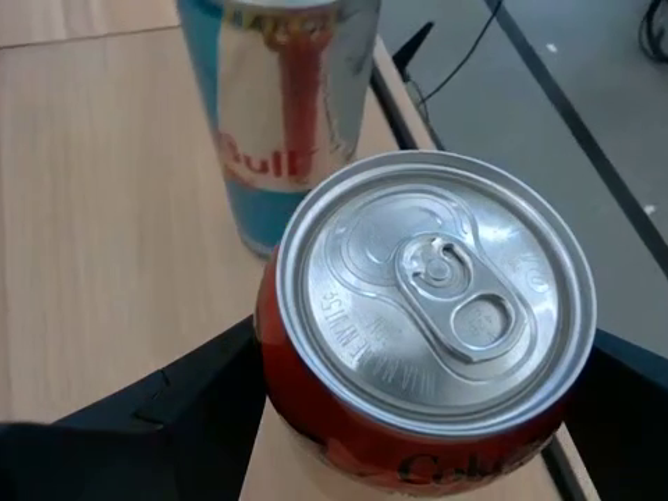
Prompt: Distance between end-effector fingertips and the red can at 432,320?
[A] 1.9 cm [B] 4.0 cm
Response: B

